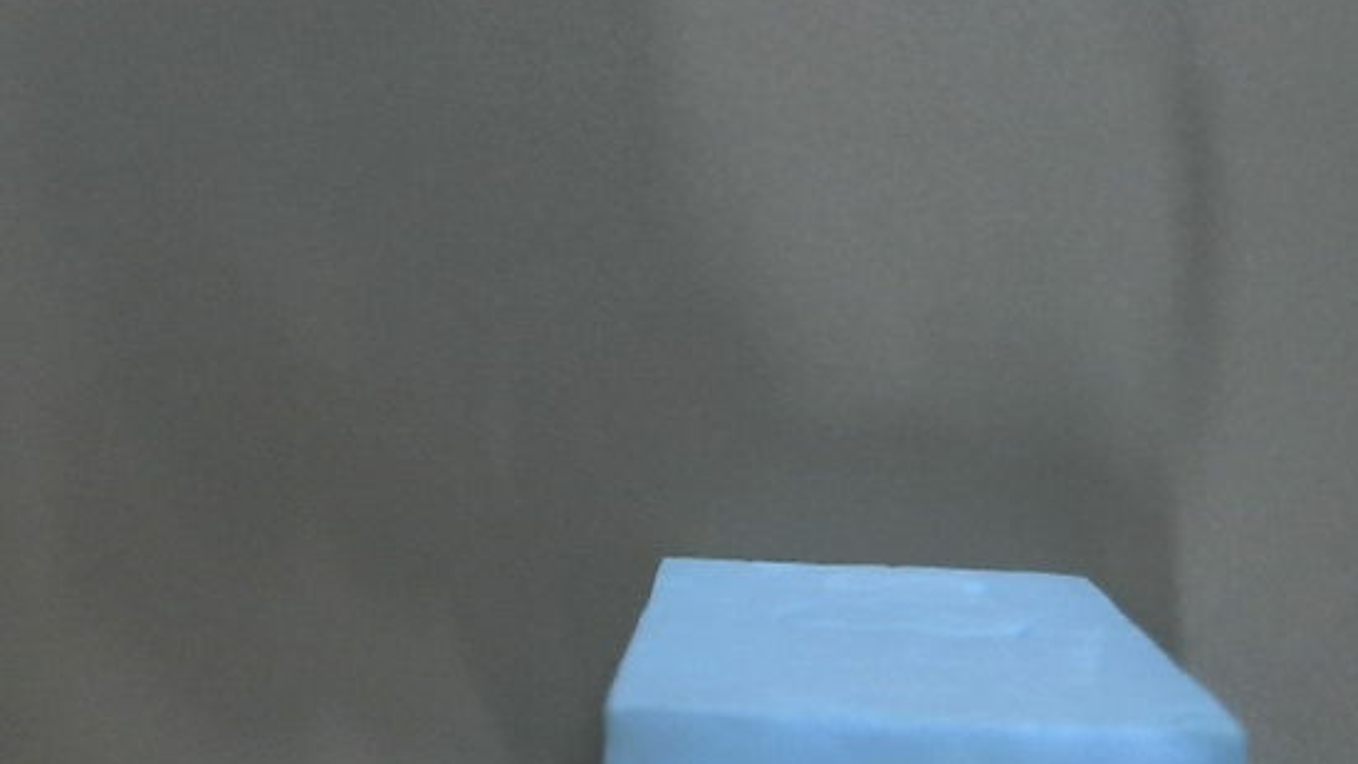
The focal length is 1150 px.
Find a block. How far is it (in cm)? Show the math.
Position in the image: (787, 698)
Edges: (609, 697), (1213, 697)
Span in the image = 1213 − 609 = 604 px
Real span ≈ 6.1 cm
Depth = focal length × real span ÷ span in the image = 1150 × 6.1 ÷ 604 = 11.6 cm
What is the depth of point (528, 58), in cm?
16.9
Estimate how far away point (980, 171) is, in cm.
16.9
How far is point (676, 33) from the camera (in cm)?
16.9
